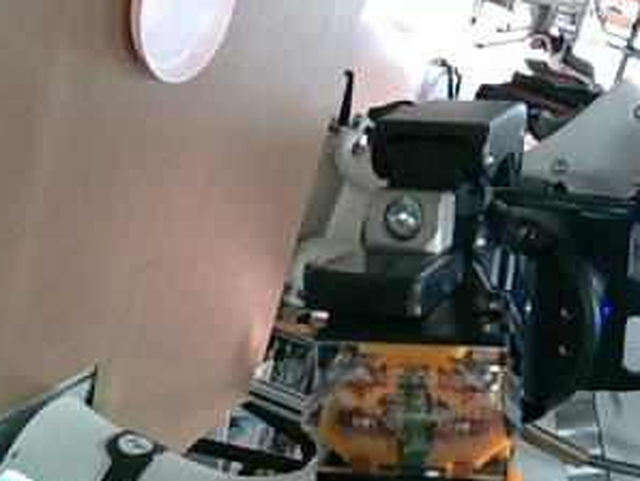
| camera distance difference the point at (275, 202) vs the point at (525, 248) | 122.6 centimetres |
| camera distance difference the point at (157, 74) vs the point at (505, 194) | 72.0 centimetres |
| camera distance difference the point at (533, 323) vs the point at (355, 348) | 7.8 centimetres |
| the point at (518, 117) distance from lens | 23.0 centimetres |
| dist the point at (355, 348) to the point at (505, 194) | 9.0 centimetres |
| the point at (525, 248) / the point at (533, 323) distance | 2.4 centimetres |
